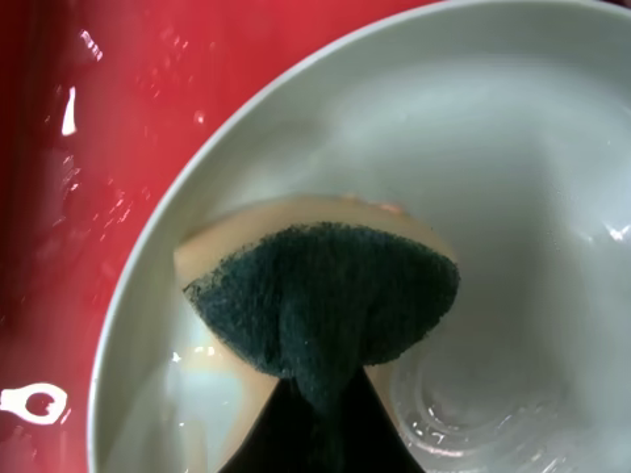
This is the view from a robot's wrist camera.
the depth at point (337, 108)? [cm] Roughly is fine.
about 10 cm

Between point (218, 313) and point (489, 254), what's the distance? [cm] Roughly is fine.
about 7 cm

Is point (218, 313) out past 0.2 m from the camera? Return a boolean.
false

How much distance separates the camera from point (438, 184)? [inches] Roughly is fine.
about 4 in

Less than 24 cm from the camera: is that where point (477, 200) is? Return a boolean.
true

